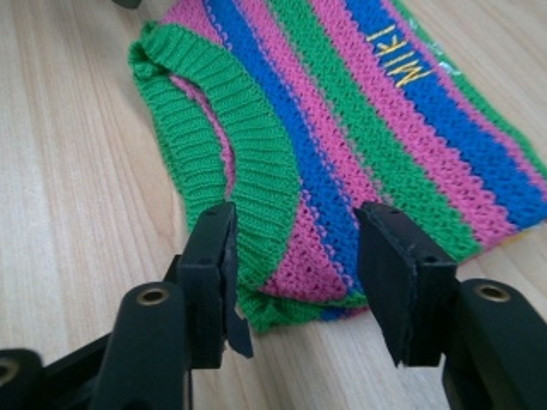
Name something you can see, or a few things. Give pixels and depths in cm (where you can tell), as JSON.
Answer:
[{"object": "sweater", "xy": [383, 135], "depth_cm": 15.2}, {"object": "green neck band", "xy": [236, 146]}]

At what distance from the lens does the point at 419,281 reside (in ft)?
0.224

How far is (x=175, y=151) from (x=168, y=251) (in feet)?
0.132

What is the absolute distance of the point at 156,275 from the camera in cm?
13.3

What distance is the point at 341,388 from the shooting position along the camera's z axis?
4.77 inches

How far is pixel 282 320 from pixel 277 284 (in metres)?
0.012

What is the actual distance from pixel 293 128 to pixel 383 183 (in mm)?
41

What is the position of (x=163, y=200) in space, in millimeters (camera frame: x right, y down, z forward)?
(-43, -2, 145)

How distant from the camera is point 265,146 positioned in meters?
0.139

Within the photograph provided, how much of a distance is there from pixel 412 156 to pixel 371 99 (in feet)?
0.114

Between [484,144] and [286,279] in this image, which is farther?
[484,144]

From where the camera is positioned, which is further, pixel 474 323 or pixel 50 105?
pixel 50 105

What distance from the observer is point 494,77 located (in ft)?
0.629

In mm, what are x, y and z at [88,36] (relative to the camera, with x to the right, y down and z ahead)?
(-93, -84, 183)

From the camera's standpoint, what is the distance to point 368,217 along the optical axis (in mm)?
88

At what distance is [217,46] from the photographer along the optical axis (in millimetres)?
169

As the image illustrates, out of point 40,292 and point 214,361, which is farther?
point 40,292

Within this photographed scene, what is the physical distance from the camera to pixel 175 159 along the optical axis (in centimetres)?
14.6
